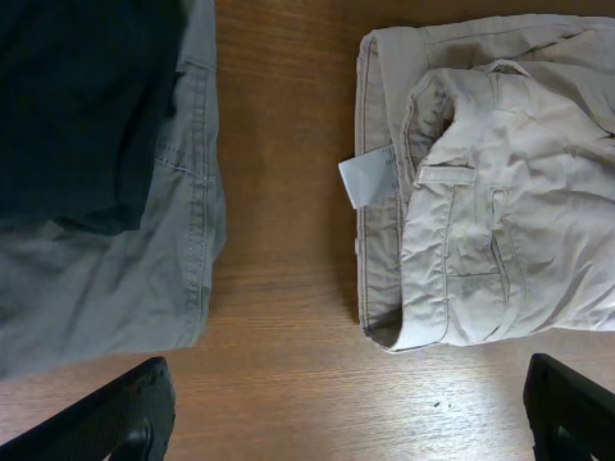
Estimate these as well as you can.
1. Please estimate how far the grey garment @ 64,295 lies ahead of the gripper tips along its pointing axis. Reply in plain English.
Along the tool axis, the grey garment @ 64,295 sits beyond the tool tip by 11.1 cm.
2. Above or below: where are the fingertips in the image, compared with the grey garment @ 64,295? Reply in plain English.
The fingertips appear below the grey garment @ 64,295 in the image.
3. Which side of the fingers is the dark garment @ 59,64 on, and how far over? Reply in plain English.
The left-right offset of the dark garment @ 59,64 with respect to the end effector is 13.3 cm left.
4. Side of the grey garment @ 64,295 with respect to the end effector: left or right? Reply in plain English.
Relative to the end effector, the grey garment @ 64,295 falls on the left.
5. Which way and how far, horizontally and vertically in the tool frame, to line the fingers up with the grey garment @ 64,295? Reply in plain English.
To center the grey garment @ 64,295 on the tool axis, the gripper moves 15.3 cm left and 5.5 cm down.
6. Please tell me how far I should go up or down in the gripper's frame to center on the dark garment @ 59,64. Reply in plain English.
From the hand camera's perspective, the dark garment @ 59,64 is offset from the gripper centerline by 5.8 cm up.
